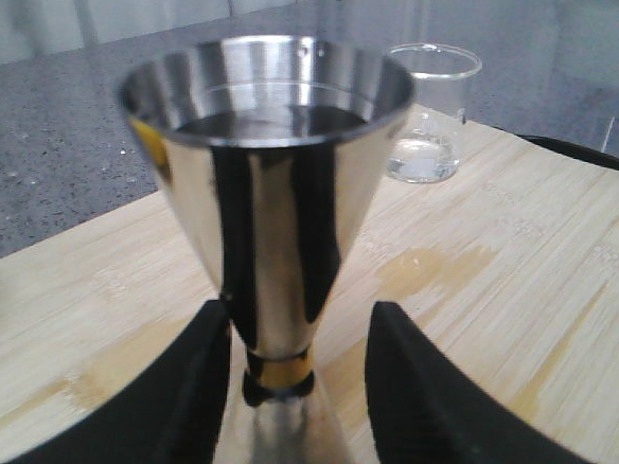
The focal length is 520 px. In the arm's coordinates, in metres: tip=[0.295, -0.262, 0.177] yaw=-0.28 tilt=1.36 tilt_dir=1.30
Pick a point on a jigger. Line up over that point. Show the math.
Jigger: pixel (270, 167)
Where the gripper would land: (300, 336)
Error right in the picture ~ -0.004 m
Error up in the picture ~ -0.024 m (measured in the arm's xy plane; from this camera angle, the point appears above the landing spot)
Picture right, in the arm's axes = (cos(yaw), sin(yaw)) = (cos(-0.28), sin(-0.28)) = (0.961, -0.276)
Picture up, in the arm's axes = (-sin(yaw), cos(yaw)) = (0.276, 0.961)
Move = error right * picture right + error up * picture up = -0.004 * (0.961, -0.276) + (-0.024) * (0.276, 0.961) = (-0.010, -0.022) m
Target = tip + move = (0.295, -0.262) + (-0.010, -0.022) = (0.285, -0.284) m
Distance to move = sqrt((-0.010)**2 + (-0.022)**2) = 0.024 m
Lined up before moving (within 0.02 m)? 0.024 >= 0.02, so no
